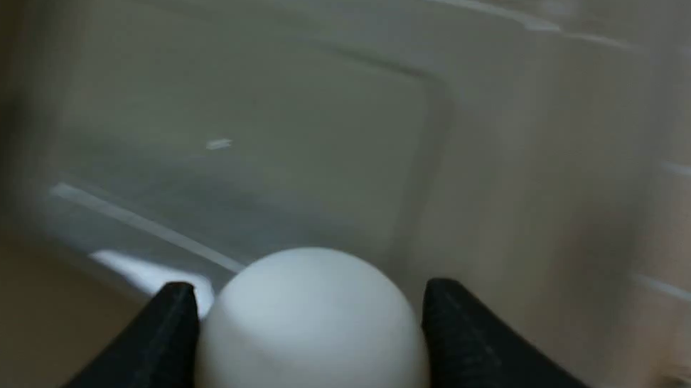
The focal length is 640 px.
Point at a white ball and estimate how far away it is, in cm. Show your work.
Location: (311, 339)
Edges: (202, 326), (419, 326)
Apparent size = 419 - 202 = 217 px
Real size: about 3.7 cm
Depth = focal length * real size / apparent size = 640 * 3.7 / 217 = 10.9 cm
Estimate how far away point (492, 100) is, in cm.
23.5
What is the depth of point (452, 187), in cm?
23.7
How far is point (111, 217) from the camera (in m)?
0.29
